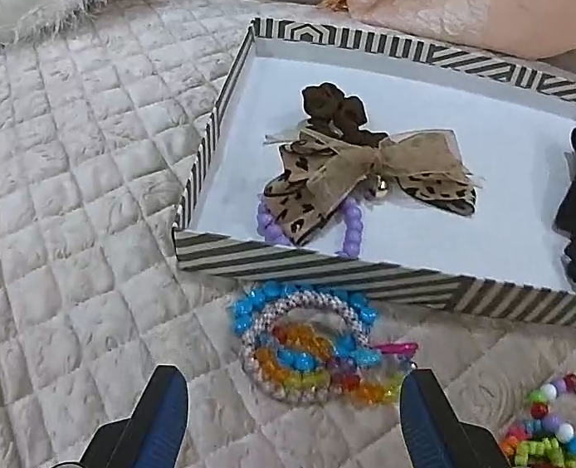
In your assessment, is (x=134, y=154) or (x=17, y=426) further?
(x=134, y=154)

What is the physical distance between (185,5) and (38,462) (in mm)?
448

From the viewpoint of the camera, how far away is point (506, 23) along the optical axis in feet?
1.44

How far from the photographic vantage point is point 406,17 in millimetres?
468

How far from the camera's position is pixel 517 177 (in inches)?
13.42

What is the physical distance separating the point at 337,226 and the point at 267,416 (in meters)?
0.12

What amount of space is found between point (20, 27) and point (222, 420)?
39.6 centimetres

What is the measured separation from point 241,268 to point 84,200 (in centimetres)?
11.8

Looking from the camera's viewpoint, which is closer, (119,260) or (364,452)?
(364,452)

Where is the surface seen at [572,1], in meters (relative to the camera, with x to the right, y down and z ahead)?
(0.268, -0.225, 0.398)

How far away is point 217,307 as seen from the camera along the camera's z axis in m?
0.26

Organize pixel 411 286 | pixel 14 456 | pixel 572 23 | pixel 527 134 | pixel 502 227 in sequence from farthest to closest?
1. pixel 572 23
2. pixel 527 134
3. pixel 502 227
4. pixel 411 286
5. pixel 14 456

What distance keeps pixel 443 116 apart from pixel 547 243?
13.0cm

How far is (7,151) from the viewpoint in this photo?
32.7 centimetres

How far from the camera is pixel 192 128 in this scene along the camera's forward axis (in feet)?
1.17

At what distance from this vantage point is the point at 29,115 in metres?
0.35

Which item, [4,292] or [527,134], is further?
[527,134]

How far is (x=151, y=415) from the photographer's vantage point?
9.4cm

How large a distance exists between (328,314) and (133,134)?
19.3 centimetres

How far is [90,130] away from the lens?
345 mm

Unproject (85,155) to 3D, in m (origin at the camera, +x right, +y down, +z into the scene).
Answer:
(-0.138, -0.055, 0.329)

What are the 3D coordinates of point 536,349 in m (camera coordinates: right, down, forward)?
(0.139, 0.063, 0.257)

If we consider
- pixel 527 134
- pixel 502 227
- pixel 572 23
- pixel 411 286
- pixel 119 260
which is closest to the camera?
pixel 411 286
